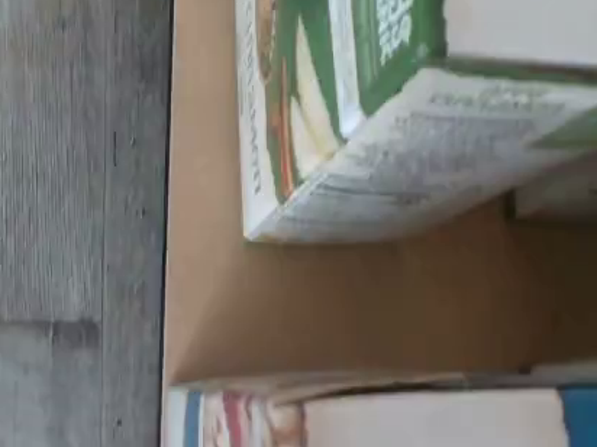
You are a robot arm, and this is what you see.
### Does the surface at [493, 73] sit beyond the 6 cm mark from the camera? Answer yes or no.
yes

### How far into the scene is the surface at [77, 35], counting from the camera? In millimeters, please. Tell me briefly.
Relative to the camera, the surface at [77, 35] sits at a depth of 428 mm.

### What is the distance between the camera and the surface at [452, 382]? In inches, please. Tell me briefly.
The depth of the surface at [452, 382] is 5.5 in.

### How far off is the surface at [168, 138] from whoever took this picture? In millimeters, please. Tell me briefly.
Looking through the camera, the surface at [168, 138] is about 349 mm away.

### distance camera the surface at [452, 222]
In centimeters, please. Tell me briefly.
The surface at [452, 222] is at a depth of 35.9 cm.

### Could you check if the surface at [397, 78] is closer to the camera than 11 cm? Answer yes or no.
no

